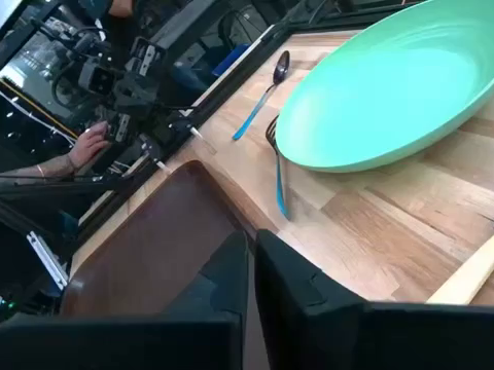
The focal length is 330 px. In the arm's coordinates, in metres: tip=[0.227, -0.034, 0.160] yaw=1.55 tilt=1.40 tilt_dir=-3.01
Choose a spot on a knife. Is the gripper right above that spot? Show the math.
Knife: pixel (458, 291)
Where the gripper would land: below the image
Offset right in the image ≈ 0.043 m
Offset up in the image ≈ 0.056 m
Image right, in the arm's axes = (cos(yaw), sin(yaw)) = (cos(1.55), sin(1.55)) = (0.021, 1.000)
Image up, in the arm's axes = (-sin(yaw), cos(yaw)) = (-1.000, 0.021)
Move = offset right × image right + offset up × image up = 0.043 × (0.021, 1.000) + 0.056 × (-1.000, 0.021) = (-0.055, 0.044) m
Goal = tip + move = (0.227, -0.034) + (-0.055, 0.044) = (0.172, 0.010) m
Length of the move = √((-0.055)² + 0.044²) = 0.070 m
Lined up (within 0.02 m)? 0.070 ≥ 0.02, so no
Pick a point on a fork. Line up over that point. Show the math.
Fork: pixel (279, 194)
Where the gripper would land: below the image
Offset right in the image ≈ -0.054 m
Offset up in the image ≈ 0.248 m
Image right, in the arm's axes = (cos(yaw), sin(yaw)) = (cos(1.55), sin(1.55)) = (0.021, 1.000)
Image up, in the arm's axes = (-sin(yaw), cos(yaw)) = (-1.000, 0.021)
Move = offset right × image right + offset up × image up = -0.054 × (0.021, 1.000) + 0.248 × (-1.000, 0.021) = (-0.249, -0.049) m
Goal = tip + move = (0.227, -0.034) + (-0.249, -0.049) = (-0.022, -0.083) m
Length of the move = √((-0.249)² + (-0.049)²) = 0.254 m
Lined up to begin with (within 0.02 m)? 0.254 ≥ 0.02, so no
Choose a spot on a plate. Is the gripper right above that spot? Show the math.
Plate: pixel (393, 90)
Where the gripper would land: below the image
Offset right in the image ≈ 0.116 m
Offset up in the image ≈ 0.302 m
Image right, in the arm's axes = (cos(yaw), sin(yaw)) = (cos(1.55), sin(1.55)) = (0.021, 1.000)
Image up, in the arm's axes = (-sin(yaw), cos(yaw)) = (-1.000, 0.021)
Move = offset right × image right + offset up × image up = 0.116 × (0.021, 1.000) + 0.302 × (-1.000, 0.021) = (-0.300, 0.122) m
Goal = tip + move = (0.227, -0.034) + (-0.300, 0.122) = (-0.073, 0.088) m
Length of the move = √((-0.300)² + 0.122²) = 0.324 m
Lined up (within 0.02 m)? 0.324 ≥ 0.02, so no
